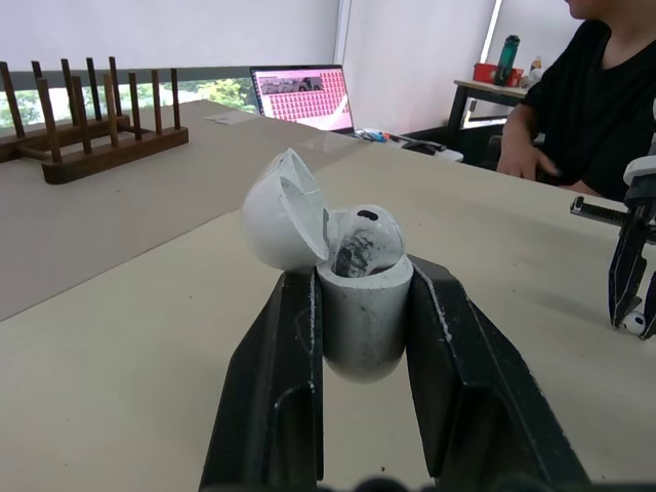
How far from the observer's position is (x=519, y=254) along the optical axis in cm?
35.6

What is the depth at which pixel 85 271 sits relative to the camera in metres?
0.26

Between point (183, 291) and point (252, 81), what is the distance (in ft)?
2.79

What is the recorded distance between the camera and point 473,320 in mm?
70

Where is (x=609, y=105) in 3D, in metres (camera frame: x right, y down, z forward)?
(0.599, -0.307, 0.861)

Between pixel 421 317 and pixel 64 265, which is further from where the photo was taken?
pixel 64 265

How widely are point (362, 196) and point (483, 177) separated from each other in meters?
0.23

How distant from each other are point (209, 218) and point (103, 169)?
158 mm

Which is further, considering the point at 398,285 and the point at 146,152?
the point at 146,152

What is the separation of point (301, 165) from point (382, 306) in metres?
0.04

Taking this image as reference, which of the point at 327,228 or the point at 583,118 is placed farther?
the point at 583,118

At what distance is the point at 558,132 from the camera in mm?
912

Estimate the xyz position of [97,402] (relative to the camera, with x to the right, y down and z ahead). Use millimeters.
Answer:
(-105, 70, 180)

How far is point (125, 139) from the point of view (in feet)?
1.52

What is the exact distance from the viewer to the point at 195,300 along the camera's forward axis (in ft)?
0.83

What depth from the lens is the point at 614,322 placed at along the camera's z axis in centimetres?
26.9

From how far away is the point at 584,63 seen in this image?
0.89 meters
